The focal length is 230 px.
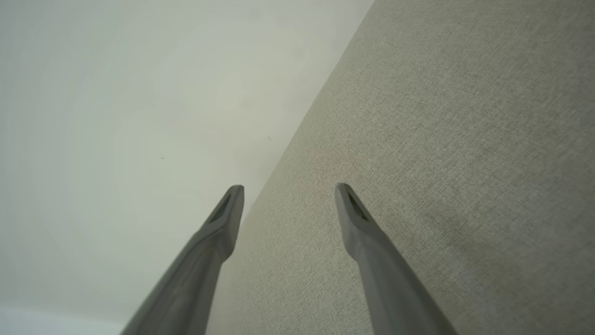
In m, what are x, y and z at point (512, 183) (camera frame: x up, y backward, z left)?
(0.001, -0.121, -0.118)

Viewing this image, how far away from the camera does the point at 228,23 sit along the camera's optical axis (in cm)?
49.6

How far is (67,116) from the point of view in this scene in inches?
21.78

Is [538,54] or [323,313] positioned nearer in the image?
[538,54]

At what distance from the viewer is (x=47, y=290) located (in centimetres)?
87.9

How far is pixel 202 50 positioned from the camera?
51.7 cm

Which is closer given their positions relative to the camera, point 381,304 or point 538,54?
point 381,304

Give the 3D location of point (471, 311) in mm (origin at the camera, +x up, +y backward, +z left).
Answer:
(-70, -121, -96)

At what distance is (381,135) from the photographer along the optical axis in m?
0.214

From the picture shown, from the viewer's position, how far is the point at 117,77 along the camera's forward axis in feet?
1.718

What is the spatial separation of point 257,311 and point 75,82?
66.7cm

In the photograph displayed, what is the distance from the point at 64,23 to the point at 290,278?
69.8 cm

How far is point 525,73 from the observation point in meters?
0.129

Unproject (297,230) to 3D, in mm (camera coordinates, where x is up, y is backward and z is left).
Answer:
(-57, -287, 0)

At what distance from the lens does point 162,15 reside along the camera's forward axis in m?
0.472

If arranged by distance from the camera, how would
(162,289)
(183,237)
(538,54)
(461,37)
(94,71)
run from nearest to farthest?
1. (162,289)
2. (538,54)
3. (461,37)
4. (94,71)
5. (183,237)

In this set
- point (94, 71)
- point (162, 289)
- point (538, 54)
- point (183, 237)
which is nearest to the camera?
point (162, 289)

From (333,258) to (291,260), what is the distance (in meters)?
0.076

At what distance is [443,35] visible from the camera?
0.629 feet

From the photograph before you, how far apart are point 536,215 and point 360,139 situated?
156 mm

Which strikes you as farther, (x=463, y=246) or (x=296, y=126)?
(x=296, y=126)

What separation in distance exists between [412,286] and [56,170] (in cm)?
92.6

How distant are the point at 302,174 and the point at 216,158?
421 mm
